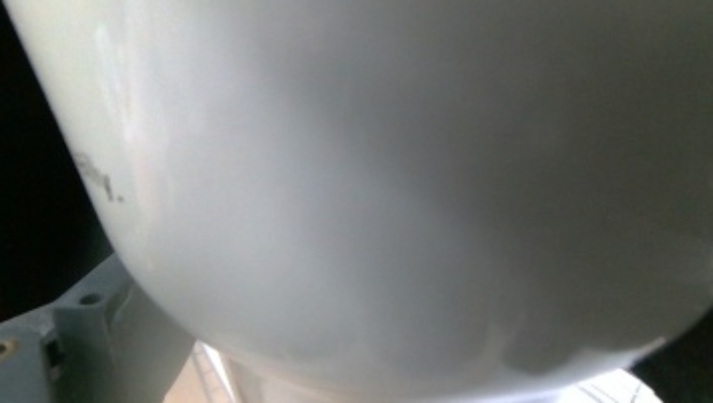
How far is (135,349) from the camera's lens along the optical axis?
71mm

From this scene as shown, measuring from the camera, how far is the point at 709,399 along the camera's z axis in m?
0.069

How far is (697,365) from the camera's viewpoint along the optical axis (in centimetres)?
7.0

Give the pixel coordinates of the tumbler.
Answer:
(410, 163)

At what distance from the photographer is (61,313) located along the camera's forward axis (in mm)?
64

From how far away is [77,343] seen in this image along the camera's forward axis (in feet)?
0.215

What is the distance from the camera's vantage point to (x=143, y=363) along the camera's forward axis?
7.3 cm

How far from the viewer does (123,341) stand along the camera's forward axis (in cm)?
6.8

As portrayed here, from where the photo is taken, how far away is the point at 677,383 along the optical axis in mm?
73
